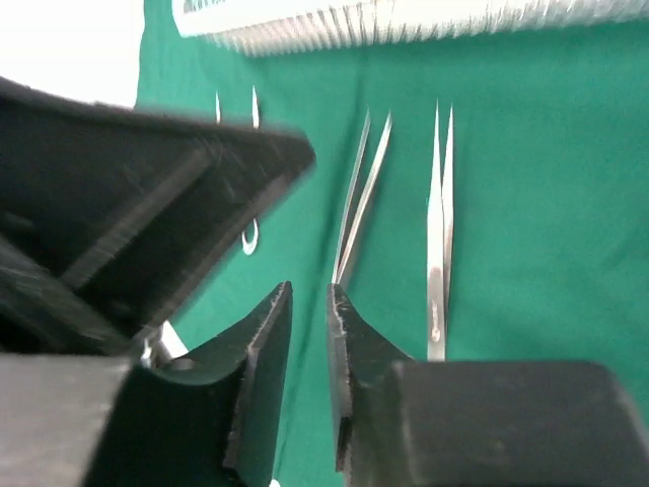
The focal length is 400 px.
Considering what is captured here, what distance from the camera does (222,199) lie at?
124mm

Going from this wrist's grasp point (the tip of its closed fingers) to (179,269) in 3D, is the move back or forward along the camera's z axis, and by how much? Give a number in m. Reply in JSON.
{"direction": "back", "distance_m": 0.030}

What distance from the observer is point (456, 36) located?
20.6 cm

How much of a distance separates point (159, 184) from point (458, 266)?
0.494ft

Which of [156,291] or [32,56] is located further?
[32,56]

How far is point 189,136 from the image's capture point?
0.378 feet

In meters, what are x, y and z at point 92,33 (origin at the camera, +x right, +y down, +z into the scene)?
(-0.375, -0.348, 0.634)

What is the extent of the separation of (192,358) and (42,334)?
0.044 m

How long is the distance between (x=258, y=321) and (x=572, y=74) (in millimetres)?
165

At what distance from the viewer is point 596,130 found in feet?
0.520

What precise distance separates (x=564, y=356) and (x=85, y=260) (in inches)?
7.10

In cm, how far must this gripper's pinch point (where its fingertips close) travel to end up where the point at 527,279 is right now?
10.2

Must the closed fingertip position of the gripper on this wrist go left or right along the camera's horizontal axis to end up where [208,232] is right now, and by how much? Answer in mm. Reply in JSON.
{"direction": "left", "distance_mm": 30}

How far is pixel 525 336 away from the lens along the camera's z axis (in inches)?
7.02

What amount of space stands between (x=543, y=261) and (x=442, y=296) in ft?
0.177

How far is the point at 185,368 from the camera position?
2.78 inches

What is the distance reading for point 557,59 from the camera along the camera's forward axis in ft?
0.557

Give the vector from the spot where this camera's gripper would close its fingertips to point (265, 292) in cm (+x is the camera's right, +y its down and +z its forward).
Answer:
(-4.5, 2.0, 19.0)

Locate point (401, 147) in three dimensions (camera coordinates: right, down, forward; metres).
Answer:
(0.045, -0.060, 0.233)

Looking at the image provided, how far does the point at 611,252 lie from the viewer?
6.06 inches

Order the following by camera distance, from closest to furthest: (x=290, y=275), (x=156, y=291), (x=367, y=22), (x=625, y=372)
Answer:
(x=156, y=291) → (x=625, y=372) → (x=367, y=22) → (x=290, y=275)

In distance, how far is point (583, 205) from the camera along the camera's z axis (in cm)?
16.2

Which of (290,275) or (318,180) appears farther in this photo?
(290,275)

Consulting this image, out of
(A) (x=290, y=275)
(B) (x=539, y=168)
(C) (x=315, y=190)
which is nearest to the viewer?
(B) (x=539, y=168)

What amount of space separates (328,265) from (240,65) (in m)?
0.228

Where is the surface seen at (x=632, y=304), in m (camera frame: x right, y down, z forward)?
(0.117, 0.021, 0.149)

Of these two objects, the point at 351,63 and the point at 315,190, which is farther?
the point at 315,190
